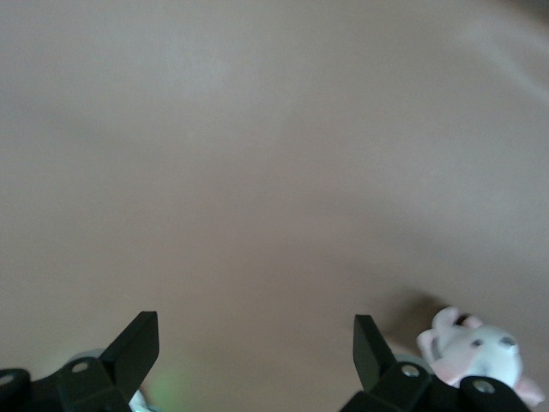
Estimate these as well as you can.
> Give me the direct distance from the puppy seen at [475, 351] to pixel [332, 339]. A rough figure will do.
About 24 centimetres.
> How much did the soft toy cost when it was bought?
Can't tell from the photo.
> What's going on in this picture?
Two black gripper fingers reach in from the bottom edge in front of a plain pale surface, with a small white and pink plush toy at the lower right.
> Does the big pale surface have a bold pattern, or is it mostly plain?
It's mostly plain, with only soft shading and faint light patches.
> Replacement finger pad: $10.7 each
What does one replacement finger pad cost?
$10.7
